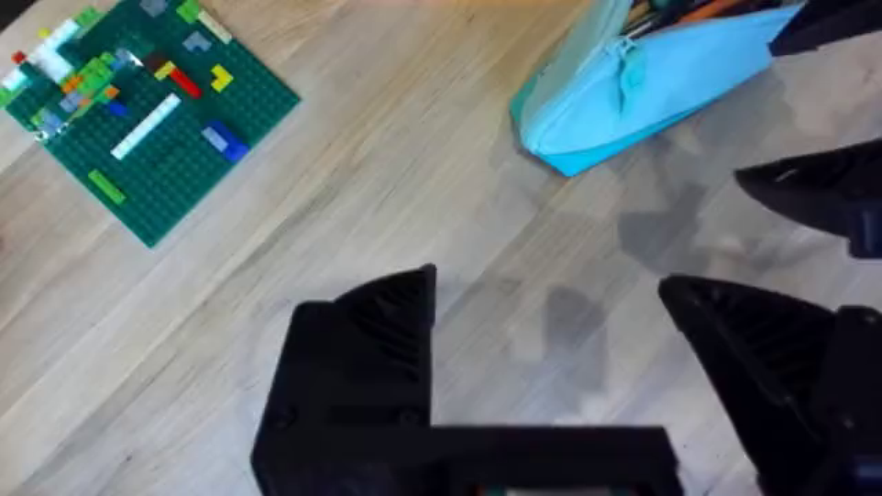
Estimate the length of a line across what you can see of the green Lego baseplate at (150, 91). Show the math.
Real span ≈ 15.5 cm
Edges: (72, 172), (213, 27)
Span in pixels = sqrt((213 - 72)^2 + (172 - 27)^2) = 202 px
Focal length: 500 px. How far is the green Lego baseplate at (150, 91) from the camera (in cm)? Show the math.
Depth = focal length * real span / span in pixels = 500 * 15.5 / 202 = 38.4 cm
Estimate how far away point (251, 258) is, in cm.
37.7
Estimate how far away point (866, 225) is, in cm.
19.4
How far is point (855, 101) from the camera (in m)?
0.41
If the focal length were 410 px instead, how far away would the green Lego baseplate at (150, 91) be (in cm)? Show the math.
Depth = focal length * real span / span in pixels = 410 * 15.5 / 202 = 31.5 cm
